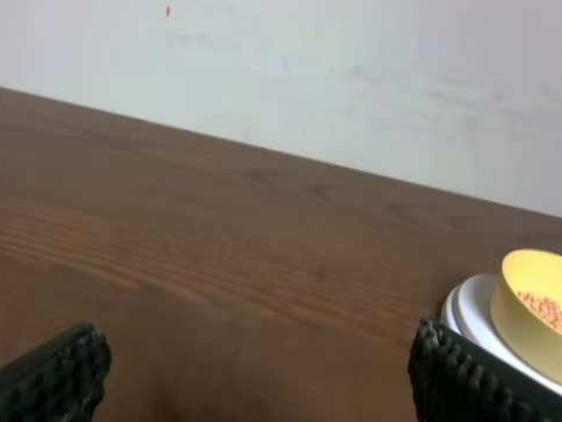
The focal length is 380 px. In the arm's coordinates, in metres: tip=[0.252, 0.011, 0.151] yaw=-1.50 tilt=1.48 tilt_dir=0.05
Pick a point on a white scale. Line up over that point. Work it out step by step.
White scale: at (466, 314)
Going straight down, the gripper lands: below the image
Offset right in the image ≈ 0.202 m
Offset up in the image ≈ 0.162 m
Image right, in the arm's axes = (cos(yaw), sin(yaw)) = (cos(-1.50), sin(-1.50)) = (0.071, -0.997)
Image up, in the arm's axes = (-sin(yaw), cos(yaw)) = (0.997, 0.071)
Move = offset right · image right + offset up · image up = 0.202 · (0.071, -0.997) + 0.162 · (0.997, 0.071) = (0.176, -0.190) m
Goal = tip + move = (0.252, 0.011) + (0.176, -0.190) = (0.428, -0.179) m
Distance to move = √(0.176² + (-0.190)²) = 0.259 m
Already lined up (within 0.02 m)? 0.259 ≥ 0.02, so no
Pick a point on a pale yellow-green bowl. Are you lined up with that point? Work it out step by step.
Pale yellow-green bowl: at (539, 273)
Going straight down, the gripper lands: below the image
Offset right in the image ≈ 0.273 m
Offset up in the image ≈ 0.195 m
Image right, in the arm's axes = (cos(yaw), sin(yaw)) = (cos(-1.50), sin(-1.50)) = (0.071, -0.997)
Image up, in the arm's axes = (-sin(yaw), cos(yaw)) = (0.997, 0.071)
Move = offset right · image right + offset up · image up = 0.273 · (0.071, -0.997) + 0.195 · (0.997, 0.071) = (0.214, -0.258) m
Goal = tip + move = (0.252, 0.011) + (0.214, -0.258) = (0.466, -0.247) m
Distance to move = √(0.214² + (-0.258)²) = 0.335 m
Lined up (within 0.02 m)? 0.335 ≥ 0.02, so no
